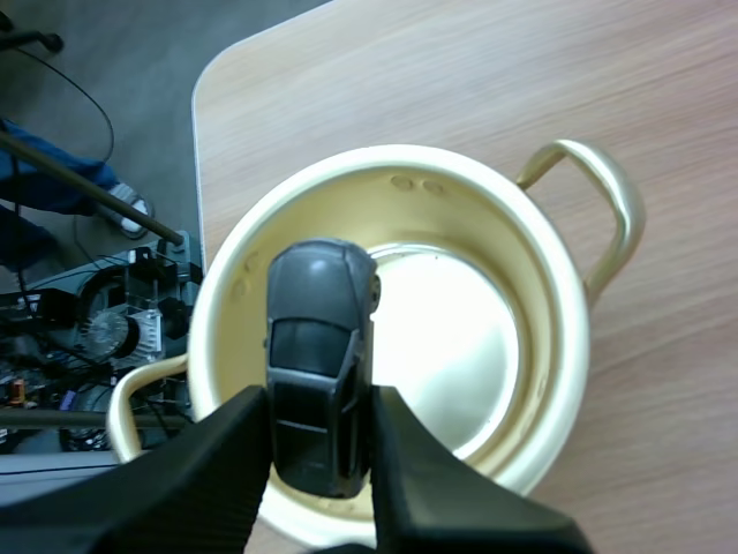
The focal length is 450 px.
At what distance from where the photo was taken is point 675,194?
0.742 feet

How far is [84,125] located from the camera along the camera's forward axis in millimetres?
1596

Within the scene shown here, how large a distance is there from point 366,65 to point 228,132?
0.366 feet

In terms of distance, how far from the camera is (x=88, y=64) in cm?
170.5

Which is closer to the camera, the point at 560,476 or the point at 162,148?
the point at 560,476

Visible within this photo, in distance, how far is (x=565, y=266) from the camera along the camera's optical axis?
6.46 inches

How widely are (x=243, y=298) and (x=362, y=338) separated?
130 millimetres

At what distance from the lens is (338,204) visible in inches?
8.69

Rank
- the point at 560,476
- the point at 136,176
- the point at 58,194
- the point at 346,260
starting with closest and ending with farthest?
the point at 346,260 < the point at 560,476 < the point at 58,194 < the point at 136,176

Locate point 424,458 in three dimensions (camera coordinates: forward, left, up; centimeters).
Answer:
(7.6, -0.9, -3.0)

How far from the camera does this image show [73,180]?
786 mm

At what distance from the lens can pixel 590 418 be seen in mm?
207

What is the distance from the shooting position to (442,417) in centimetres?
21.2

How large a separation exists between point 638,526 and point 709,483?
35 millimetres

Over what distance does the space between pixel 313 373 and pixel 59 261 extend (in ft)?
5.468

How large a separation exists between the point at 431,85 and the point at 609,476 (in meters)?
0.243

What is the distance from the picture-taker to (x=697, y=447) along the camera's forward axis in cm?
19.2

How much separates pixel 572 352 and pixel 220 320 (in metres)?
0.149

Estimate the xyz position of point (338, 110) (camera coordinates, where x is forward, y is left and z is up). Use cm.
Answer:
(30.6, 2.3, 11.8)

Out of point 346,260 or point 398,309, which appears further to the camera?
point 398,309

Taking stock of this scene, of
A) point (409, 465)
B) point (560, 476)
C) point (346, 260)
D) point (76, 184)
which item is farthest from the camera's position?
point (76, 184)

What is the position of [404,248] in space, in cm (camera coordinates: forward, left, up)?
(24.2, -1.7, 1.8)

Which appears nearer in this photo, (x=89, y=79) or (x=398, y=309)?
(x=398, y=309)
